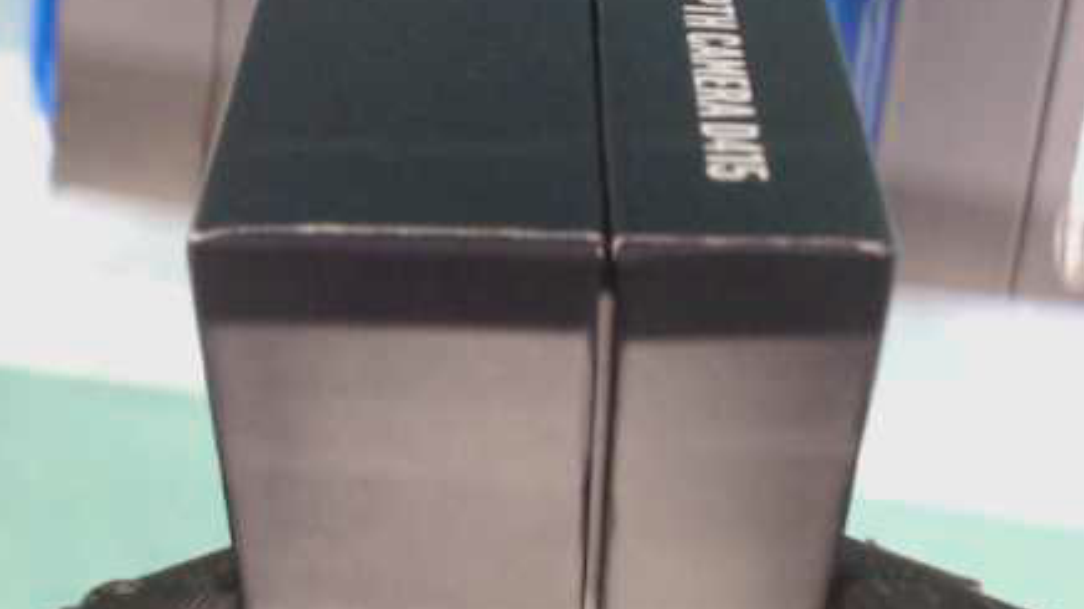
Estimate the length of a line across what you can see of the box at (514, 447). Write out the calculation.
True size ≈ 4.5 cm
Opposite edges: (217, 447), (858, 447)
Apparent size = 858 - 217 = 641 px
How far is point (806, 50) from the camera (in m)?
0.123
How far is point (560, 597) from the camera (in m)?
0.125
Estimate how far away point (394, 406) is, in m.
0.110
